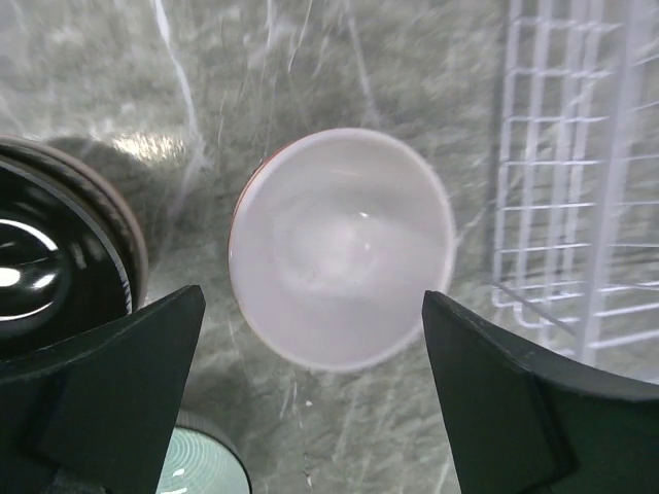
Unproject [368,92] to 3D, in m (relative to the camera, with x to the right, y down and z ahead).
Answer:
(0.026, -0.101, 0.258)

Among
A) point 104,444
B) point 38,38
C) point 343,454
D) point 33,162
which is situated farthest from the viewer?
point 343,454

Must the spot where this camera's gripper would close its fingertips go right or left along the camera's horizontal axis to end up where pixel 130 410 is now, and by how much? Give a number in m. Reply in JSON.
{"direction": "left", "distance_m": 0.042}

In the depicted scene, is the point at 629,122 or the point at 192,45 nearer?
the point at 192,45

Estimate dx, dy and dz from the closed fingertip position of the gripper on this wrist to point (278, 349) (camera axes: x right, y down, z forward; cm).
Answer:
(-1.7, 2.8, 3.7)

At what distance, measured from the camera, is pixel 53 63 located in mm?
210

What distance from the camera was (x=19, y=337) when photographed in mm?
176

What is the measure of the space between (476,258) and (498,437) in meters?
0.242

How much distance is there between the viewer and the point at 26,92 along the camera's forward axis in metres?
0.209

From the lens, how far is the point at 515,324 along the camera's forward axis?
336 mm

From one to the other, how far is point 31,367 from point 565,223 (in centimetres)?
35.7

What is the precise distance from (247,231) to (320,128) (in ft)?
0.308

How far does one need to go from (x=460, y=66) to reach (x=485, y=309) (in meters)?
0.184

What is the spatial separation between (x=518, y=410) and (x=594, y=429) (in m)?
0.022

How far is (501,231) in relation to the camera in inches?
12.23

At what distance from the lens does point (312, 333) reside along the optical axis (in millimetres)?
216

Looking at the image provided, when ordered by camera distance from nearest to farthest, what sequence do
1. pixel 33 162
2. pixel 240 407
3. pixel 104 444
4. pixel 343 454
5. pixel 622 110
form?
pixel 104 444 < pixel 33 162 < pixel 622 110 < pixel 240 407 < pixel 343 454

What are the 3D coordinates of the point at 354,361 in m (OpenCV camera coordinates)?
(0.013, 0.057, 0.204)

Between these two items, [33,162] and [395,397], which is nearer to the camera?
[33,162]

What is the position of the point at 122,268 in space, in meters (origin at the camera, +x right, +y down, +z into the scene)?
(-0.075, 0.007, 0.146)

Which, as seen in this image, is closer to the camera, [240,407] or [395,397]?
[240,407]

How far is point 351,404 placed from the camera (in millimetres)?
310

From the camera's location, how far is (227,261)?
0.259 metres

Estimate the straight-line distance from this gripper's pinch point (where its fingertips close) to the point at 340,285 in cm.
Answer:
11.3

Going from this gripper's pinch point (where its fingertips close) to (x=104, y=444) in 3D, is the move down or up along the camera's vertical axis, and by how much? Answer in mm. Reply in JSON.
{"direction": "down", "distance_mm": 24}

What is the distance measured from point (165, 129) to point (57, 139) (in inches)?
2.23

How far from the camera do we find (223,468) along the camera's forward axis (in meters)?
0.235
